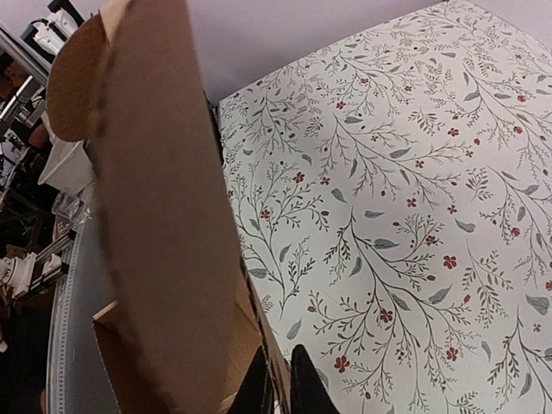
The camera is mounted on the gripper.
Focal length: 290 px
How far do the fingertips need to slide left or right to match up with the flowered table cloth at (388, 166)? Measure in cm.
15.8 cm right
Robot, how far forward along the gripper's axis is the flowered table cloth at (388, 166) from your fingertips? Measure in cm.
Approx. 32.0 cm
